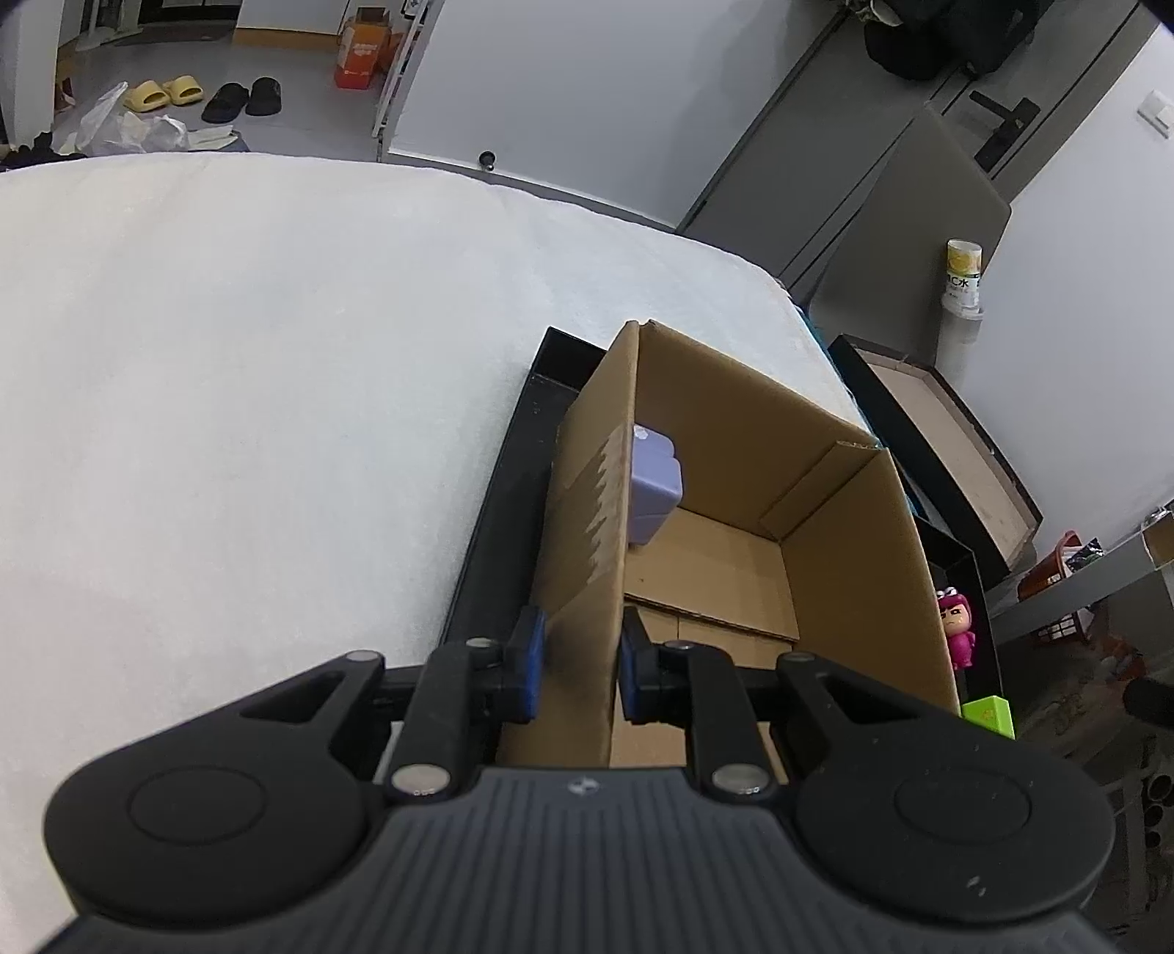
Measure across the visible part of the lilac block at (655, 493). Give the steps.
Physical size ≈ 4.5 cm
Edges: (653, 535), (659, 433)
Size in pixels = √((659 - 653)² + (535 - 433)²) = 102 px
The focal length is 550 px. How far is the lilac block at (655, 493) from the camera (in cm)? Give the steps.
Distance = focal length · physical size / size in pixels = 550 · 4.5 / 102 = 24.3 cm
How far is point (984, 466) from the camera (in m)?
0.713
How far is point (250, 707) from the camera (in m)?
0.070
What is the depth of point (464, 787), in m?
0.060
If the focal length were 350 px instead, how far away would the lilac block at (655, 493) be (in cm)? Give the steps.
Distance = focal length · physical size / size in pixels = 350 · 4.5 / 102 = 15.4 cm
